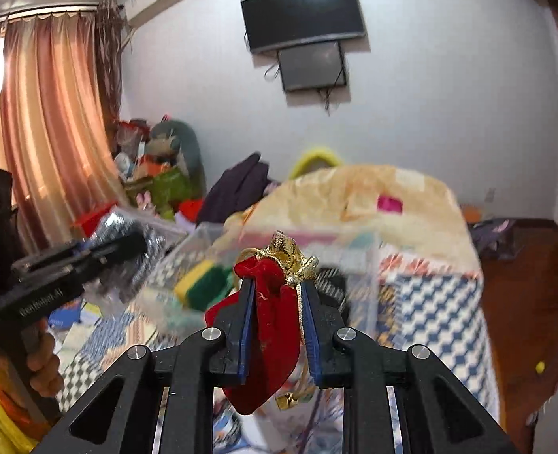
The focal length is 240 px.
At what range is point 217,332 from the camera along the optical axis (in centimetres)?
7.5

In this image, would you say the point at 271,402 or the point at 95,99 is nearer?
the point at 271,402

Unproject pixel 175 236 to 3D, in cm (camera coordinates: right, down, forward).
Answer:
(-8.4, 0.8, 18.6)

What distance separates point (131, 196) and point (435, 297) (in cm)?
193.2

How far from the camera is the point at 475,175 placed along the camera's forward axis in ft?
4.120

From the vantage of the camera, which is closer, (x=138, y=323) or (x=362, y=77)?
(x=138, y=323)

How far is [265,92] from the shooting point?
4.805 ft

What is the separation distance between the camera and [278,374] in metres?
0.092

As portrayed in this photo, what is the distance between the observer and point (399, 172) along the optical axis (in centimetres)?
78.0

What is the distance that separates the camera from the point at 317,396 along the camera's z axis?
185mm

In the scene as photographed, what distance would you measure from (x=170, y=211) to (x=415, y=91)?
1.556 meters

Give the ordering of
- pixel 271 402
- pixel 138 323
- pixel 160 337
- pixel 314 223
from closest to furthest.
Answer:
pixel 271 402 → pixel 160 337 → pixel 138 323 → pixel 314 223

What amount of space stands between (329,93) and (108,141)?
1.795 m

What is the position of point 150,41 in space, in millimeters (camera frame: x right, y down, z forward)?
(-1088, -1590, 1423)

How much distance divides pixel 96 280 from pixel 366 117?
61.81 inches

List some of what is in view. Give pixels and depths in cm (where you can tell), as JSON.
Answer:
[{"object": "yellow-green sponge", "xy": [199, 287], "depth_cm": 26.0}, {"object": "patterned checkered cloth", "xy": [432, 322], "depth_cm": 22.0}, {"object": "red velvet pouch", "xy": [270, 334], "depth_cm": 10.3}, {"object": "bin", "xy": [365, 267]}]

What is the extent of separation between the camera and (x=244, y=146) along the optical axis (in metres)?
1.706

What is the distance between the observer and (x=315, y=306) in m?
0.094
